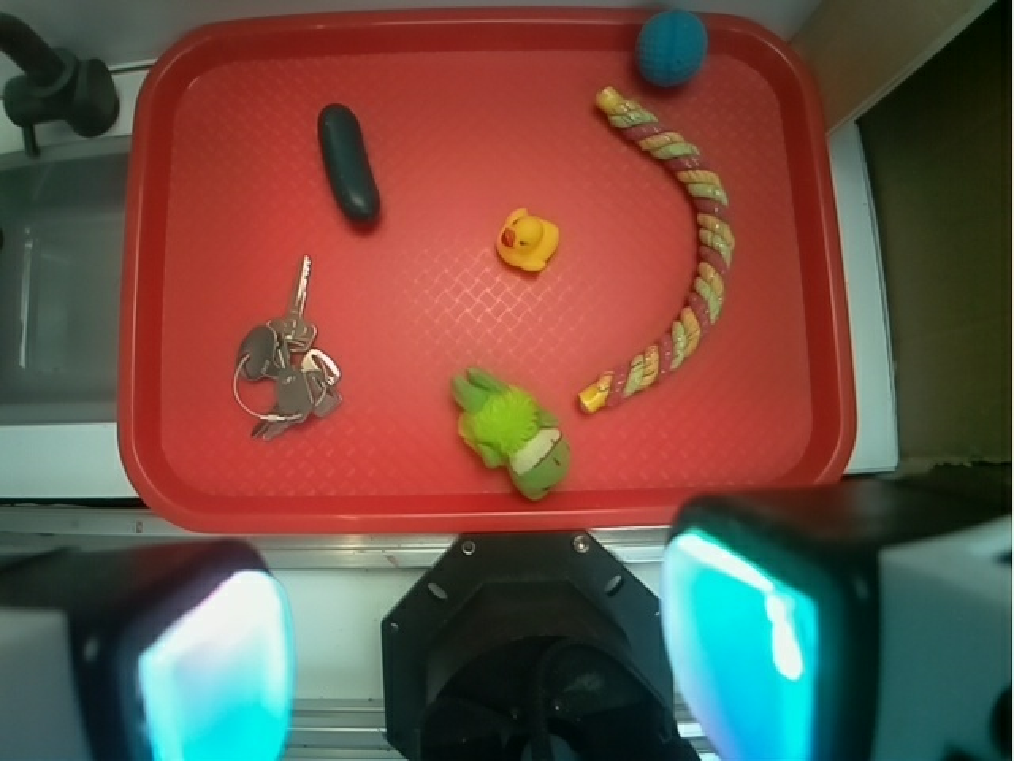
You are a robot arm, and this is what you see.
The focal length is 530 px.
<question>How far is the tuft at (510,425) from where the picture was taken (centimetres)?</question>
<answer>25.3 cm</answer>
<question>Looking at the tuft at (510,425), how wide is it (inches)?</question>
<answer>1.5 in</answer>
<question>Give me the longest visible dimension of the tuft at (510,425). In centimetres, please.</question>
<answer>7.3 cm</answer>
